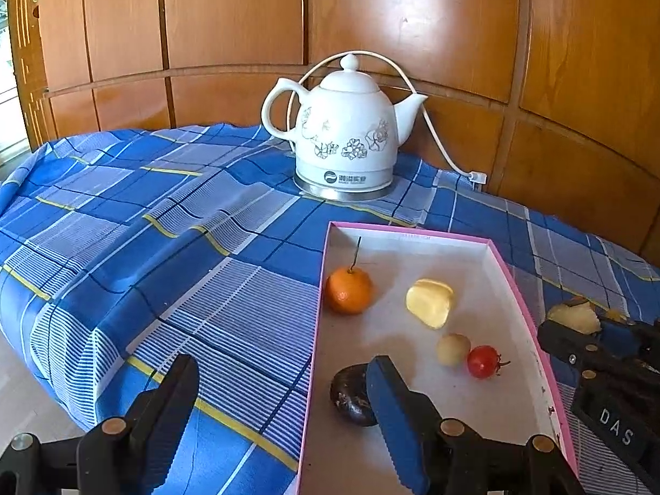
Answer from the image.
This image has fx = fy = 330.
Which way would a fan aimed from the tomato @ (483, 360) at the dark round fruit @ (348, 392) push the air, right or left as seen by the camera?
left
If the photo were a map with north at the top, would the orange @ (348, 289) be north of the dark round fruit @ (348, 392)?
yes
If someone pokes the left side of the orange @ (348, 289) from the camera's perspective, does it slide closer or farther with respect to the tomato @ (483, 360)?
closer
